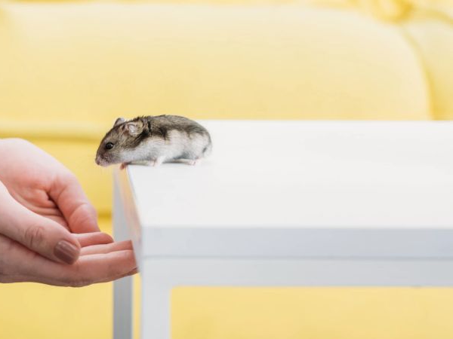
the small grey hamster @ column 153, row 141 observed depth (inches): 33.3
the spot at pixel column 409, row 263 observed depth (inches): 26.3
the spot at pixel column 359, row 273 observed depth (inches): 26.3
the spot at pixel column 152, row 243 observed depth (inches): 26.2
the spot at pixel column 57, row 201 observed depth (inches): 36.3
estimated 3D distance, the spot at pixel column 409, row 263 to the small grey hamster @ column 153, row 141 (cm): 22.6
